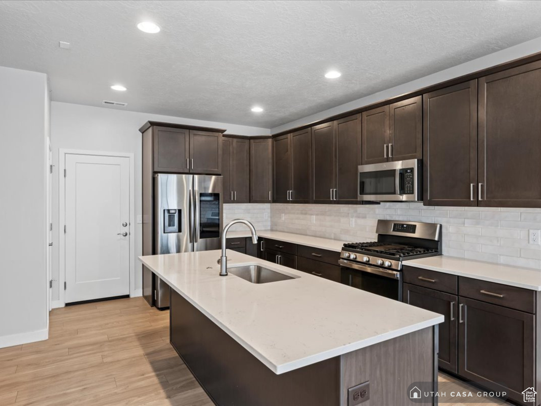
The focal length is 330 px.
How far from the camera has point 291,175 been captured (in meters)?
4.97

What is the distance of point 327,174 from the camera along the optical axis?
4262 mm

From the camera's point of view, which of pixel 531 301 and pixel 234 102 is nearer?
pixel 531 301

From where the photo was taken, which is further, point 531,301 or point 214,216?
point 214,216

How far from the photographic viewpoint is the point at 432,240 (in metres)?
3.26

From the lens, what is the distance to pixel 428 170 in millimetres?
3047

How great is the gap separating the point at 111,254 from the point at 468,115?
457 centimetres

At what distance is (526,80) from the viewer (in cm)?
236

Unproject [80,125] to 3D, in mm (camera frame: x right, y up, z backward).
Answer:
(-2542, 1043, -4484)

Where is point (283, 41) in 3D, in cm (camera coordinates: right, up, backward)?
(11, 127, -263)

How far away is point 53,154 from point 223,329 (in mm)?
4042

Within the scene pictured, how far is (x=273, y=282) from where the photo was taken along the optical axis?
7.18ft

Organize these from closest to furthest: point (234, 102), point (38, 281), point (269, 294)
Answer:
point (269, 294)
point (38, 281)
point (234, 102)

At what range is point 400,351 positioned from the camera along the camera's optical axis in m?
1.45

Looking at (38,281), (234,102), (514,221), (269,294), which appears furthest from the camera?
(234,102)

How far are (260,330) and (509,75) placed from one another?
2.54 m

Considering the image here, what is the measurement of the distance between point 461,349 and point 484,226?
3.47 feet

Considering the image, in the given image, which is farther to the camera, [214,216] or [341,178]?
[214,216]

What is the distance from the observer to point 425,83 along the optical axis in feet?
11.3

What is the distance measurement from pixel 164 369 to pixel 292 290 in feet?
5.30

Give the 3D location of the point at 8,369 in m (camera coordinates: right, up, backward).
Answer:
(-2.23, -1.41, -2.84)

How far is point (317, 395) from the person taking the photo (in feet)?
4.56

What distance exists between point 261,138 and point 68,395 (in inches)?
162
